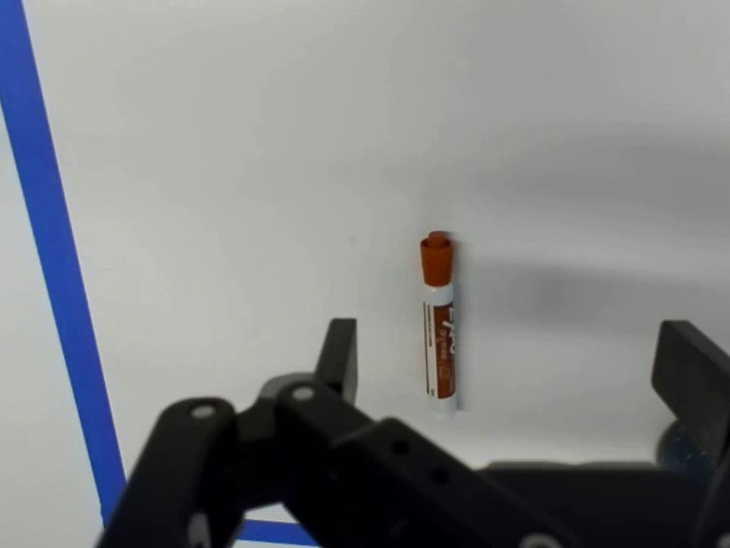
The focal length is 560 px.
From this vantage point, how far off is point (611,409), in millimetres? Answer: 349
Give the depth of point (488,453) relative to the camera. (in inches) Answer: 14.8
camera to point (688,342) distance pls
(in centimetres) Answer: 13.6
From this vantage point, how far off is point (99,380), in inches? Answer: 15.1
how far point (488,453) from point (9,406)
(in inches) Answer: 13.1
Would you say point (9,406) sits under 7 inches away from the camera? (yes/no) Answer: no
